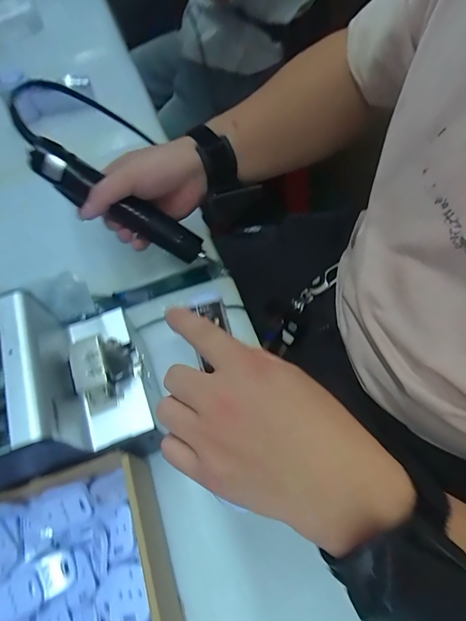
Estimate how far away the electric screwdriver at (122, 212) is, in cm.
39.8
